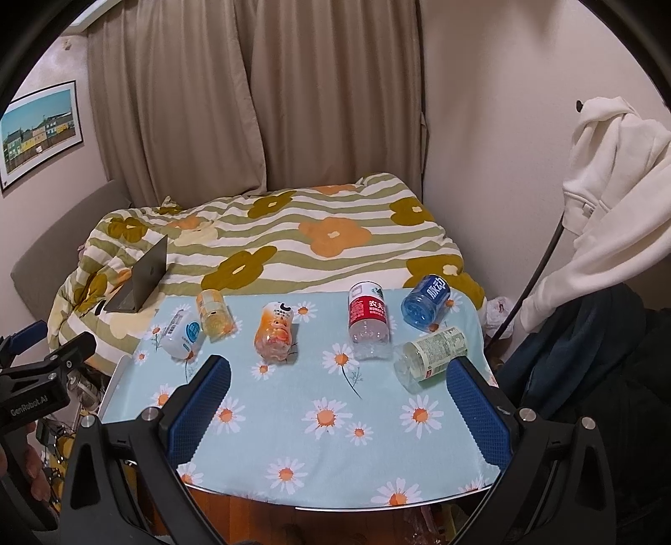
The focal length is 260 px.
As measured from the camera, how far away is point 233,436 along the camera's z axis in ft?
1.007

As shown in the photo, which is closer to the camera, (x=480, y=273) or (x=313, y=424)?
(x=313, y=424)

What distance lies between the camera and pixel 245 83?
101.6 centimetres

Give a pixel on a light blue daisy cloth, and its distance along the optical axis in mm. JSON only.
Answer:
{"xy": [335, 444], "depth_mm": 299}

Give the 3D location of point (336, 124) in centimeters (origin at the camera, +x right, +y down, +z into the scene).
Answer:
(0.1, -96.6, 132.8)

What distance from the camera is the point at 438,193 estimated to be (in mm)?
1279

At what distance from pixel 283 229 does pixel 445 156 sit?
0.895 m

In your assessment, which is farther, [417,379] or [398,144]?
[398,144]

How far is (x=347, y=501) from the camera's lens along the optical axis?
234 mm

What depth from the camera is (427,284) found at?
17.23 inches

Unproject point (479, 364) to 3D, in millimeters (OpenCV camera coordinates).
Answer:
(220, 122, 339)

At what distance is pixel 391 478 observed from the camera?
254 mm

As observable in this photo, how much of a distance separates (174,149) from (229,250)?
1.002 meters

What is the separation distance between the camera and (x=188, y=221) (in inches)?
47.65

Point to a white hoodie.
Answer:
(612, 176)

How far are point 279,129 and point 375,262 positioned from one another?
1119 mm

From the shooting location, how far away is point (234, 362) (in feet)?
1.341

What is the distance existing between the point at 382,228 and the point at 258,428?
905 millimetres

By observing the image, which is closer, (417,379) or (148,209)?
(417,379)
